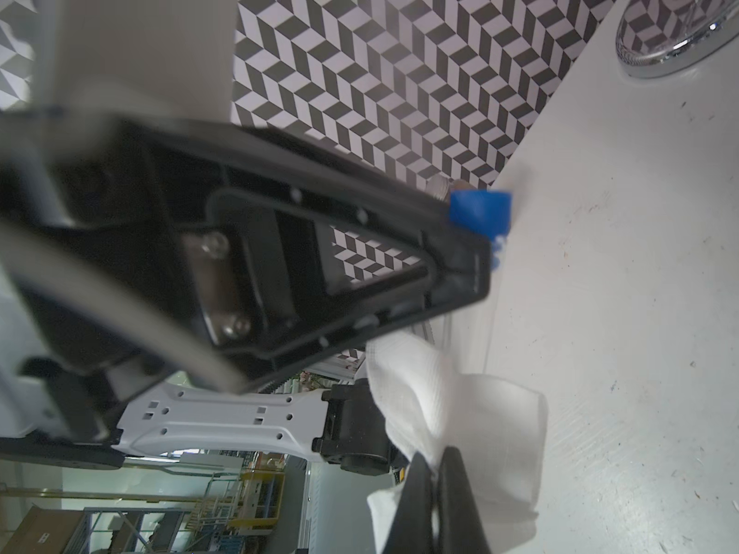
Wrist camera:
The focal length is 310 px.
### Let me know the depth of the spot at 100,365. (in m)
0.086 m

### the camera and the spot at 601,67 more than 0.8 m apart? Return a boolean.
False

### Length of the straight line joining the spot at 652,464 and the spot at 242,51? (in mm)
559 mm

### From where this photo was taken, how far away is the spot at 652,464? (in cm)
17.3 cm

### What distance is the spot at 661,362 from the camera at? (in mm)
187 mm

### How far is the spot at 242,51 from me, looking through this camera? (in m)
0.418 m

